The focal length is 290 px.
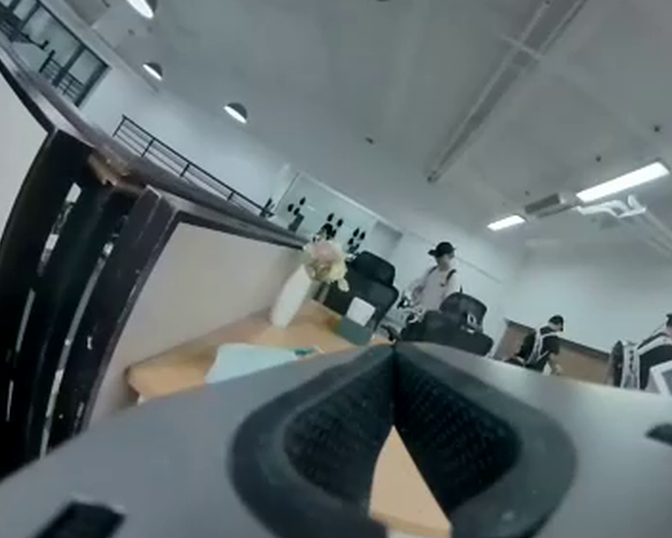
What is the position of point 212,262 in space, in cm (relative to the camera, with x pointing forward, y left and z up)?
(48.6, 20.8, 0.6)

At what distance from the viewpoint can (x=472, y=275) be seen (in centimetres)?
557.0

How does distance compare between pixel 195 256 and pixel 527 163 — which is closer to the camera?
pixel 195 256

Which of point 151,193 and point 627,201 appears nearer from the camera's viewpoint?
point 151,193

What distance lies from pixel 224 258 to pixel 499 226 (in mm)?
5101

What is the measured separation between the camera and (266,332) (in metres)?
0.83

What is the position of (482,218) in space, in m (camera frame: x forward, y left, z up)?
(5.475, -3.060, 0.989)

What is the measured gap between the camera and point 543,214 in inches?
126.33

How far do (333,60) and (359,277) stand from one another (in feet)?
12.14

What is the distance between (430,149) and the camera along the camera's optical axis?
4.83 m

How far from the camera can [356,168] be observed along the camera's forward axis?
5637 millimetres

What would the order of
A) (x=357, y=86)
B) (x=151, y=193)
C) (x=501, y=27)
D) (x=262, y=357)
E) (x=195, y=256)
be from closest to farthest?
(x=151, y=193)
(x=195, y=256)
(x=262, y=357)
(x=501, y=27)
(x=357, y=86)

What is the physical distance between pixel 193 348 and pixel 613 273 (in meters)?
4.95

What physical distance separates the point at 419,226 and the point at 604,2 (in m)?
4.80

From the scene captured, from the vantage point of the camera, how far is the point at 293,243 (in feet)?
2.94

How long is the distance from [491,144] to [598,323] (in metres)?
3.09

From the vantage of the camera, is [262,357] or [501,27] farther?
[501,27]

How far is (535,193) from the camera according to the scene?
3886 mm

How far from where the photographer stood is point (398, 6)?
2.21 meters

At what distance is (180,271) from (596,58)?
3.10 metres

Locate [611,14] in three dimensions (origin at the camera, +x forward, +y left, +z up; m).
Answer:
(0.958, -1.989, 1.789)

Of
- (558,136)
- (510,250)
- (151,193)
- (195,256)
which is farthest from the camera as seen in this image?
(510,250)

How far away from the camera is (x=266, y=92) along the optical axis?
18.370 ft
